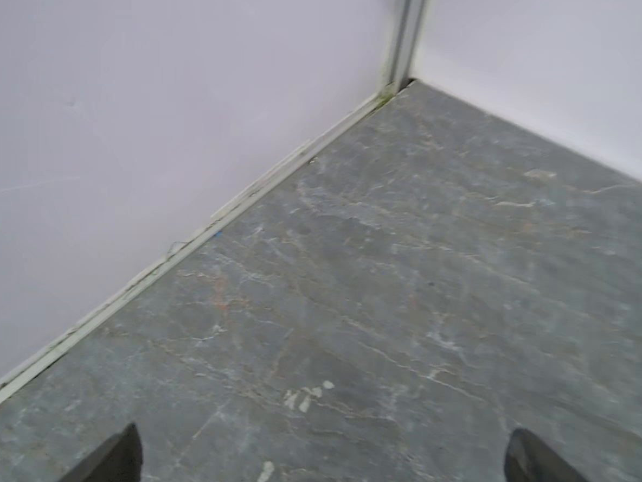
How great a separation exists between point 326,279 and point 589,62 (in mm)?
383

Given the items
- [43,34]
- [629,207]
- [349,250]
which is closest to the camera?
[43,34]

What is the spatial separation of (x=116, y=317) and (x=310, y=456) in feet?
0.598

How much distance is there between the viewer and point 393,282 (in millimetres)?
325

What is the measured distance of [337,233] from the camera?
355 mm

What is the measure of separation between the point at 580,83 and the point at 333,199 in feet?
1.056

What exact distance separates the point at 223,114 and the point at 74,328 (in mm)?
210

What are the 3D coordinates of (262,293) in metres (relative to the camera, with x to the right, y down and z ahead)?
(-0.050, 0.042, 0.311)

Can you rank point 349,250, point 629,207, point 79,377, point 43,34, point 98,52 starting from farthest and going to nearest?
1. point 629,207
2. point 349,250
3. point 79,377
4. point 98,52
5. point 43,34

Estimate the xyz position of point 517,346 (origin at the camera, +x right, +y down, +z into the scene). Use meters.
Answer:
(0.156, 0.079, 0.295)

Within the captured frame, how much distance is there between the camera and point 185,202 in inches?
13.31

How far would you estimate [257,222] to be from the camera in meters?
0.358

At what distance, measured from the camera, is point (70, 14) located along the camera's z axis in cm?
21.4

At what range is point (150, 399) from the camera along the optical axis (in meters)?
0.253

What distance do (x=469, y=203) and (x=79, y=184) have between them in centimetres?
35.4

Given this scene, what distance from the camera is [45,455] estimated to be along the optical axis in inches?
9.02

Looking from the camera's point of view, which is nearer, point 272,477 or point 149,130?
point 272,477

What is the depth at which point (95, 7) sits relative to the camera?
22.2 centimetres

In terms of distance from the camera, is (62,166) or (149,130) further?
(149,130)

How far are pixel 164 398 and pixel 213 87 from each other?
233 millimetres

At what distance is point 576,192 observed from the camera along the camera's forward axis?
41.1cm

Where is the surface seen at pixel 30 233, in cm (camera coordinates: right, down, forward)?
(-20.2, -0.5, 24.9)

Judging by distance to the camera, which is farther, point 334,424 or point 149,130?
point 149,130
